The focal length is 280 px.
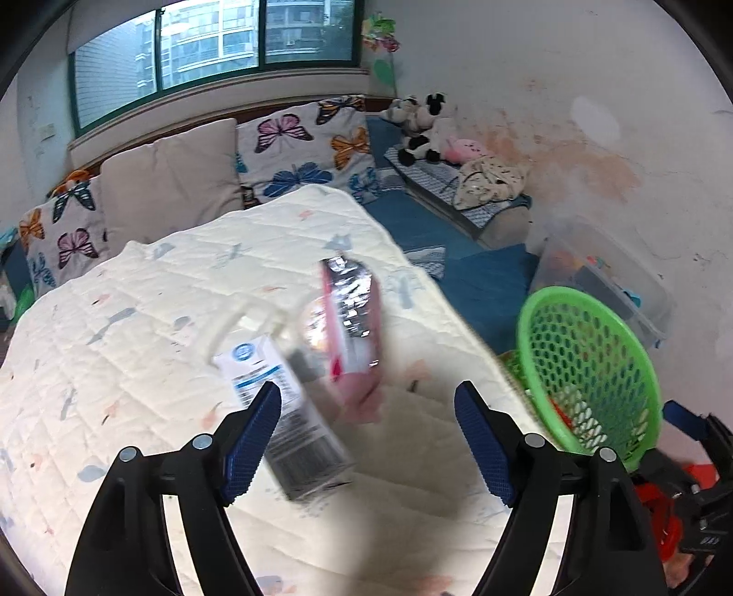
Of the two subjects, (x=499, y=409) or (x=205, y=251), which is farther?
(x=205, y=251)

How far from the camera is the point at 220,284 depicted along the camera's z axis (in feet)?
1.019

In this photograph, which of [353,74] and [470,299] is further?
[353,74]

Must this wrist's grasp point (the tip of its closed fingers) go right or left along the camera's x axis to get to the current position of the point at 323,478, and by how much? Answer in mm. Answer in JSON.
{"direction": "left", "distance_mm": 21}

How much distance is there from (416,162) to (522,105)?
0.542m

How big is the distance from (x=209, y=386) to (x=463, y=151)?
1.138 metres

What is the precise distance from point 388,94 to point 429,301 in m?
1.580

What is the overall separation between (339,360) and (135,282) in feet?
1.182

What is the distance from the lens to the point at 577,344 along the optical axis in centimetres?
36.3

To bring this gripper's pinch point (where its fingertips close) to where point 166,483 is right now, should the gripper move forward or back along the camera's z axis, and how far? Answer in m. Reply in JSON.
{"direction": "back", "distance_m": 0.075}

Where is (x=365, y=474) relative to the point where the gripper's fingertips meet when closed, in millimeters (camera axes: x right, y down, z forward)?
(0, 82, 49)

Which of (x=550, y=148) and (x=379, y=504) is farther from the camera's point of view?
(x=550, y=148)

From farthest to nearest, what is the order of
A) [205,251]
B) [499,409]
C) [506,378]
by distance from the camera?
[205,251]
[506,378]
[499,409]

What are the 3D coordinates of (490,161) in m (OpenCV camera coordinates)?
(0.483, -0.579, 0.901)

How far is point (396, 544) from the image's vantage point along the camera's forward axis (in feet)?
0.468

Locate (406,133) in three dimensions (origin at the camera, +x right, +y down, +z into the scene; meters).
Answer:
(0.190, -0.840, 1.129)

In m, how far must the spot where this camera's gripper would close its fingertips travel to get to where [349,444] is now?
0.092

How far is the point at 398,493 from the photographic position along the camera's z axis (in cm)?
16.9

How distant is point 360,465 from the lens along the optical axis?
184 mm

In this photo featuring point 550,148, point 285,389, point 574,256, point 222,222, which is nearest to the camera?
point 285,389

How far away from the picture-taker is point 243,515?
149mm

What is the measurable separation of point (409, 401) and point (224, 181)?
98.4cm

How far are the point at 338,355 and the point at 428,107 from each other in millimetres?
1232

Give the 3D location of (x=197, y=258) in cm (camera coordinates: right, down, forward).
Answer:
(-23.9, -7.6, 34.6)

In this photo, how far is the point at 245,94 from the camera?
119.9cm

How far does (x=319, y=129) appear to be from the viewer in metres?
0.899

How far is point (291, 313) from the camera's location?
0.282 m
